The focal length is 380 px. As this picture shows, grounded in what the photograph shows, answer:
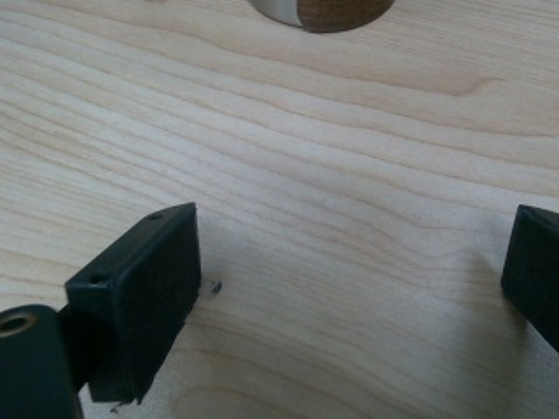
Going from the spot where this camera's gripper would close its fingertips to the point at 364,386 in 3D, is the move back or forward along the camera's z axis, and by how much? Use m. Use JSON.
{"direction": "back", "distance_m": 0.022}

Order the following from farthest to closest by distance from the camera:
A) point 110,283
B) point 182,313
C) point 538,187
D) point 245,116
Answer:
point 245,116
point 538,187
point 182,313
point 110,283

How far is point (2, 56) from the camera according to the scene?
0.505ft

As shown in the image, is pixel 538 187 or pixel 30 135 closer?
pixel 538 187

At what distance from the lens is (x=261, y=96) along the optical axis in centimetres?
13.4

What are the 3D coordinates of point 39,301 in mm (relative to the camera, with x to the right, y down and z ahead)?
(-63, 24, 106)

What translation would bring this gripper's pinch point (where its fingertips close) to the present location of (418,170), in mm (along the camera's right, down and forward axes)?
(24, -19, 4)

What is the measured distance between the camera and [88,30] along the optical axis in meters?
0.158

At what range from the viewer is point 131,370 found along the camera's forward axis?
0.065 metres

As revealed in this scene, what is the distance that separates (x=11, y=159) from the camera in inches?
5.10

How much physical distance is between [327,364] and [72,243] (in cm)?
7.9

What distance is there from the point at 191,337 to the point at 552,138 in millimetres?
126

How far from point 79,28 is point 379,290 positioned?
154 millimetres

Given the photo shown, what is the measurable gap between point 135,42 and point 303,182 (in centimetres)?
9.2

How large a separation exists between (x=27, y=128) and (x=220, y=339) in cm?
10.0

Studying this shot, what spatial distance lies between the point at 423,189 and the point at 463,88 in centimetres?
4.6

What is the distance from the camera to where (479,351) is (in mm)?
90

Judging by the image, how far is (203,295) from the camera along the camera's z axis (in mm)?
103

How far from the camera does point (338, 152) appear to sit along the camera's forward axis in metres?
0.120

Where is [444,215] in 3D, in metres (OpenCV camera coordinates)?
(0.048, 0.002, 0.107)

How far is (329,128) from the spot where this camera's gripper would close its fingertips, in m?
0.036

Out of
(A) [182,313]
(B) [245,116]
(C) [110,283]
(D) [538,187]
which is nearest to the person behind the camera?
(C) [110,283]

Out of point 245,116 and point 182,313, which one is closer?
point 182,313

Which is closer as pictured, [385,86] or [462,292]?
[462,292]

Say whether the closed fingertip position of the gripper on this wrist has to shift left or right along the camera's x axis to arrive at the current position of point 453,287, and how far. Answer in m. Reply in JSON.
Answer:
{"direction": "right", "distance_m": 0.027}

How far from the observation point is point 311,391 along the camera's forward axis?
8.9 centimetres

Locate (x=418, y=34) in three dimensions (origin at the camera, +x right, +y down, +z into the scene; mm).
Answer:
(54, -68, 142)
